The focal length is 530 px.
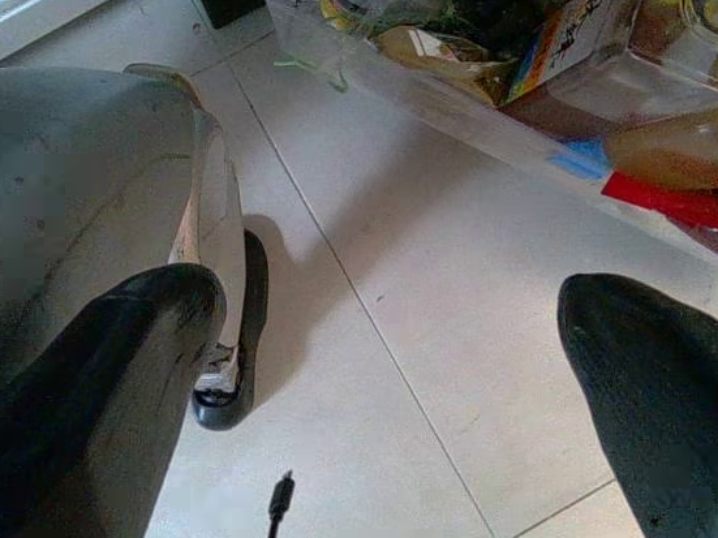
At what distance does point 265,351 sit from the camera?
579 mm

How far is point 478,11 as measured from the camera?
312mm

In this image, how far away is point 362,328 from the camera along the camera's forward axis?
0.580 meters

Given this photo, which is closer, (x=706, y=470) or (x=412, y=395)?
(x=706, y=470)

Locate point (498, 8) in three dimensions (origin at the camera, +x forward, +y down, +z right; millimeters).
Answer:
(308, -155, 83)

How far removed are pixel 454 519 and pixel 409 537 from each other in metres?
0.053

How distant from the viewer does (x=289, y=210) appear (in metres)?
0.574

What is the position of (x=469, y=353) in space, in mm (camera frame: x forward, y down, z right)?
(581, 92, 121)

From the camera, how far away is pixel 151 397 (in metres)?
0.073

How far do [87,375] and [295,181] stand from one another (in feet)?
1.709

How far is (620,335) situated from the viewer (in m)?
0.080

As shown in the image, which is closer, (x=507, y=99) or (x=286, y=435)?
(x=507, y=99)

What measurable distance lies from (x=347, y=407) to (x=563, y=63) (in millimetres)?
434

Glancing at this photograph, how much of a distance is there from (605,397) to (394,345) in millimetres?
501

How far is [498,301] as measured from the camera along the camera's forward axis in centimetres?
57.6

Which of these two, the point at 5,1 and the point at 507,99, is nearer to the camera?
the point at 507,99

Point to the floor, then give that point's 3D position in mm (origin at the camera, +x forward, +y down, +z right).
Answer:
[461,284], at (577, 17, 112)

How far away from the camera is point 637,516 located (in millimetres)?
78
